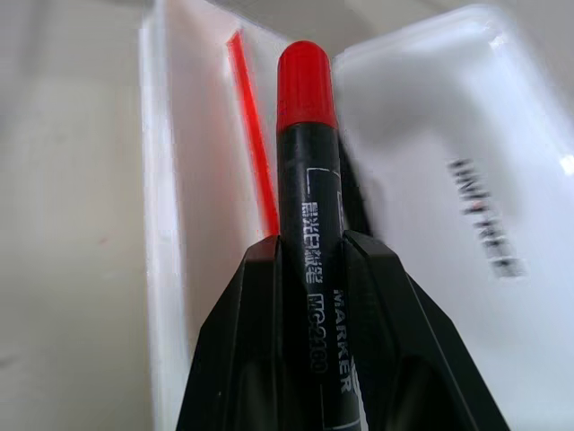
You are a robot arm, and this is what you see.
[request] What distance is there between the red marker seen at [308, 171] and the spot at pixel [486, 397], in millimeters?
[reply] My estimate is 62 millimeters.
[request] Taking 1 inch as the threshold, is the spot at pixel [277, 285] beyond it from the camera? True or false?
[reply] true
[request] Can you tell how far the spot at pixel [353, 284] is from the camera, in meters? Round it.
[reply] Approximately 0.08 meters.
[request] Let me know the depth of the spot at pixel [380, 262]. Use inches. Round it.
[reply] Maybe 3 inches.
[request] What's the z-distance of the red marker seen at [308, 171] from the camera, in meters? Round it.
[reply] The depth is 0.10 meters.
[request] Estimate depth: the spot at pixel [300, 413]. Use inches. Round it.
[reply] 3 inches or so.
